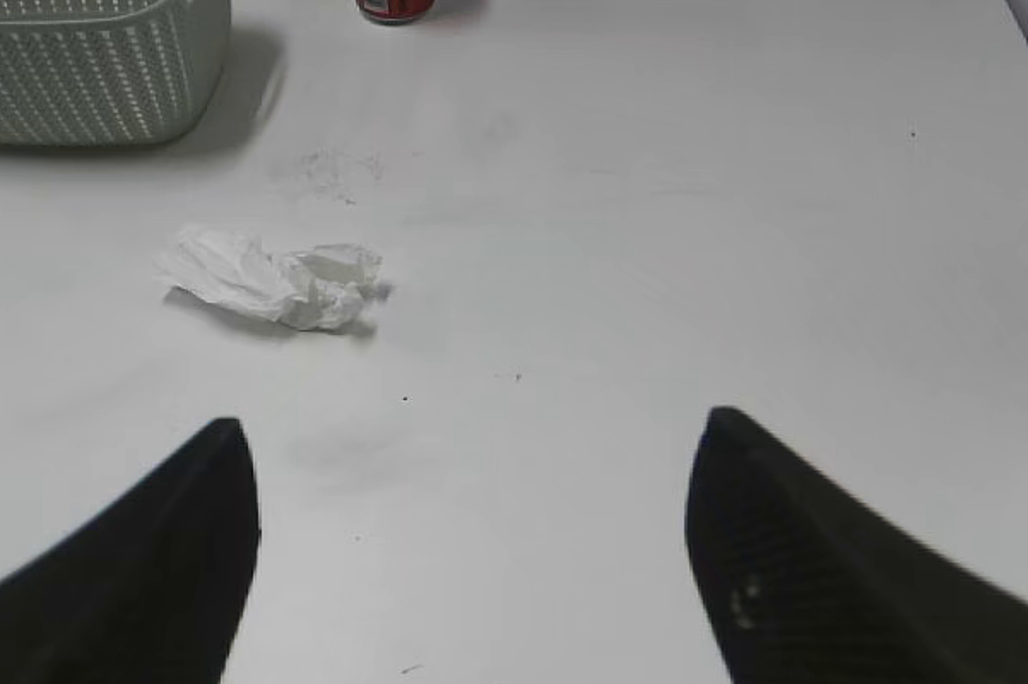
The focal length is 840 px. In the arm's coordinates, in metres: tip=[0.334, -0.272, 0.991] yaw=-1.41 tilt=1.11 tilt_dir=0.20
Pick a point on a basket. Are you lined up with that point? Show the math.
Basket: pixel (79, 31)
Spot straight below the gripper: below the picture
Gap right in the picture ≈ -0.192 m
Gap up in the picture ≈ 0.307 m
Picture right, in the arm's axes = (cos(yaw), sin(yaw)) = (cos(-1.41), sin(-1.41)) = (0.160, -0.987)
Picture up, in the arm's axes = (-sin(yaw), cos(yaw)) = (0.987, 0.160)
Move = gap right × picture right + gap up × picture up = -0.192 × (0.160, -0.987) + 0.307 × (0.987, 0.160) = (0.272, 0.239) m
Goal = tip + move = (0.334, -0.272) + (0.272, 0.239) = (0.606, -0.033) m
Length of the move = √(0.272² + 0.239²) = 0.362 m
Lined up (within 0.02 m)? 0.362 ≥ 0.02, so no
